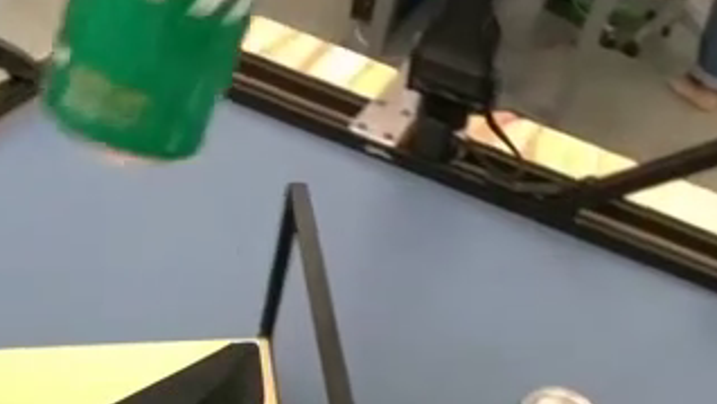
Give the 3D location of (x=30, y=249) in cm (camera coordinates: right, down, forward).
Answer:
(-25.3, 3.8, 59.6)

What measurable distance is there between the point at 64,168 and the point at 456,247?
0.358 metres

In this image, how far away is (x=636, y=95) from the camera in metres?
2.863

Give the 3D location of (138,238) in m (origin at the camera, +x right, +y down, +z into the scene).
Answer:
(-0.179, 0.031, 0.625)

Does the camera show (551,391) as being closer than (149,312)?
Yes

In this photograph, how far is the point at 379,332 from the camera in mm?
588

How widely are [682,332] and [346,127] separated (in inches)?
15.35

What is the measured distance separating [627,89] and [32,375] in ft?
9.254

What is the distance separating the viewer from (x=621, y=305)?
665mm

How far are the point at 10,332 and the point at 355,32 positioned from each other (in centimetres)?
243.8

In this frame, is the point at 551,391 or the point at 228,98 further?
the point at 228,98

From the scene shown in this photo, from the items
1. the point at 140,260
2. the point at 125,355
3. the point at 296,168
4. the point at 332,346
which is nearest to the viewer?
the point at 332,346

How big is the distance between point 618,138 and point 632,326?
205.9 centimetres

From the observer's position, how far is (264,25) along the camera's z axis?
932mm

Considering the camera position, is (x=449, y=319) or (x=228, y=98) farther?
(x=228, y=98)

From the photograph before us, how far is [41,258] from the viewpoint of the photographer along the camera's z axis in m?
0.590

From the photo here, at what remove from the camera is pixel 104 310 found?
1.842 ft

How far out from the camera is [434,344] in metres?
0.590

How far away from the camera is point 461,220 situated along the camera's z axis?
72.4 centimetres

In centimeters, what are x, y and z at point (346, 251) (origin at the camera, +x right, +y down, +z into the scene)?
(-0.9, 4.5, 65.5)

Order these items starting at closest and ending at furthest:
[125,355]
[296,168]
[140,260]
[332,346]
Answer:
[332,346] < [125,355] < [140,260] < [296,168]

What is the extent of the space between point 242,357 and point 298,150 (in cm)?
66.5

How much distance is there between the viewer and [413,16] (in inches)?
104.85
